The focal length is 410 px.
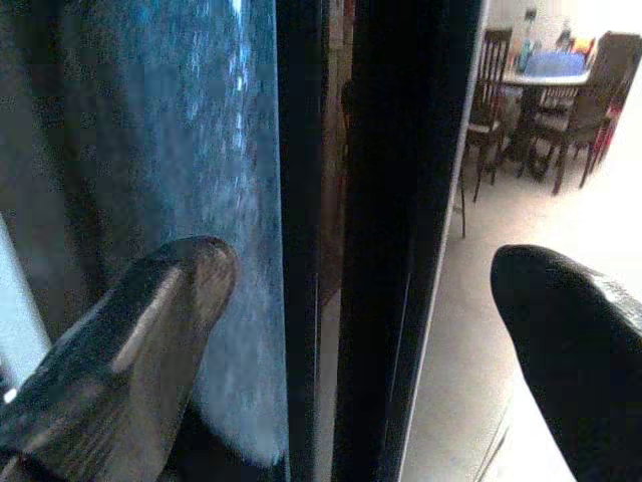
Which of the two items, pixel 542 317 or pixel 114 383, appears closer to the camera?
pixel 114 383

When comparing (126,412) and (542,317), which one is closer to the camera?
(126,412)

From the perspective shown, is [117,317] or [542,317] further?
[542,317]

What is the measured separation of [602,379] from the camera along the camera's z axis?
0.217 feet

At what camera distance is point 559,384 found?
7.7 centimetres

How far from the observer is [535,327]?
0.08 meters

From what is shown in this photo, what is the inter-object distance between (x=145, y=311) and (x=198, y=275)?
0.02 m

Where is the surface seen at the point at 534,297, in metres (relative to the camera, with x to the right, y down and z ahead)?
(0.045, 0.012, 0.085)

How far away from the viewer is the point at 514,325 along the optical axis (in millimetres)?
92

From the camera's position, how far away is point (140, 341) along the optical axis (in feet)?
0.20

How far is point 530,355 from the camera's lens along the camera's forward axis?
85mm

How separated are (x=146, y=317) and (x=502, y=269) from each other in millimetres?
80

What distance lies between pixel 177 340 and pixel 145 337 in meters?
0.01

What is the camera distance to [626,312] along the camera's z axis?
6.4cm

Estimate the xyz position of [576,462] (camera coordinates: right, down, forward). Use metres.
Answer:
(0.045, 0.039, 0.071)

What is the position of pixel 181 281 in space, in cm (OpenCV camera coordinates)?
(-2.5, 0.8, 7.3)

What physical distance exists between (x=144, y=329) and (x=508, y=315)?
78mm

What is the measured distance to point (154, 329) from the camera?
0.07 meters

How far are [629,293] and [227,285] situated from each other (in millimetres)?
82

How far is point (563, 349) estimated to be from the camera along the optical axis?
0.08m

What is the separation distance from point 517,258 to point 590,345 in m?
0.03
